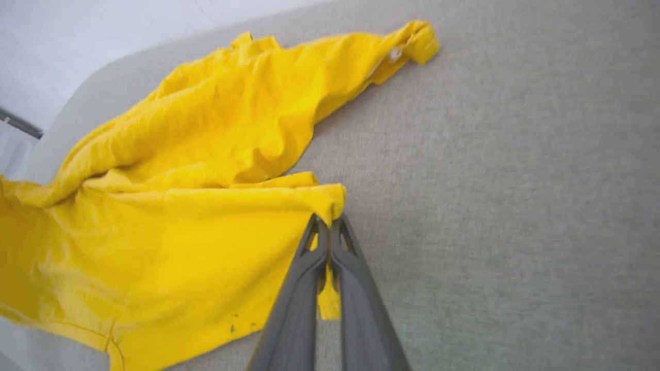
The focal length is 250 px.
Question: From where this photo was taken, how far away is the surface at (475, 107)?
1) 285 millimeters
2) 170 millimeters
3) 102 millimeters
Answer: 2

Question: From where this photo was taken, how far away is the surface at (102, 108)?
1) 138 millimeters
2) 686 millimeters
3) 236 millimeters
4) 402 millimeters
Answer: 4

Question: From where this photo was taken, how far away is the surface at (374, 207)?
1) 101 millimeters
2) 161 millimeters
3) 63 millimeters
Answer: 2

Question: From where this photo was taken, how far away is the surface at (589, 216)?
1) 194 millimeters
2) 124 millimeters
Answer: 2

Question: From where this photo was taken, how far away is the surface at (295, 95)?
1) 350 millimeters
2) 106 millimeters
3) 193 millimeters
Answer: 3

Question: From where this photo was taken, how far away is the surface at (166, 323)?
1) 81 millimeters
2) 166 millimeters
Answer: 2

